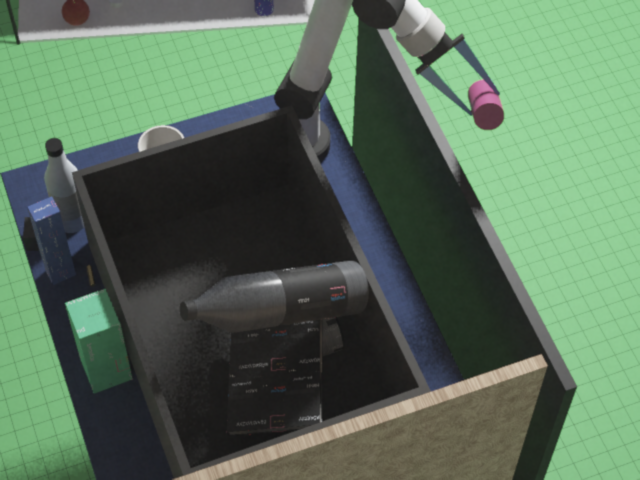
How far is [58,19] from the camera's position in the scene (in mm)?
3902

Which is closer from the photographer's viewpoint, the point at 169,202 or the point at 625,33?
the point at 169,202

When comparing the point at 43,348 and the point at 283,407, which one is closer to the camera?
the point at 283,407

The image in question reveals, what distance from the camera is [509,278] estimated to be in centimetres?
232.4

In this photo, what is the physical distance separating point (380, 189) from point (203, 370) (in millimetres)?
665

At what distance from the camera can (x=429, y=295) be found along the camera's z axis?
9.230 ft

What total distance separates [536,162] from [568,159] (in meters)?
0.084

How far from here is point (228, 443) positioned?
2380mm

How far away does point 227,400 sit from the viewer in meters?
2.423

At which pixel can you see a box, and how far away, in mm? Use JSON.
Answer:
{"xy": [99, 340], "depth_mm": 2297}

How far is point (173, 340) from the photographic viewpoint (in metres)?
2.485

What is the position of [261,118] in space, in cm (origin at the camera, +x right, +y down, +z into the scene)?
(-10.2, -21.2, 247.8)

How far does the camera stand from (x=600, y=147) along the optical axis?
12.137ft

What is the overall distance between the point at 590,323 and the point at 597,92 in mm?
713

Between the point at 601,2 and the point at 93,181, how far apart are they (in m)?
2.015

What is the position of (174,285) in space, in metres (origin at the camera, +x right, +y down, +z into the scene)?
(-0.260, 0.081, 2.546)

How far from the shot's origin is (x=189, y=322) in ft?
8.218

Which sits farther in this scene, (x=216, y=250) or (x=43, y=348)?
(x=43, y=348)
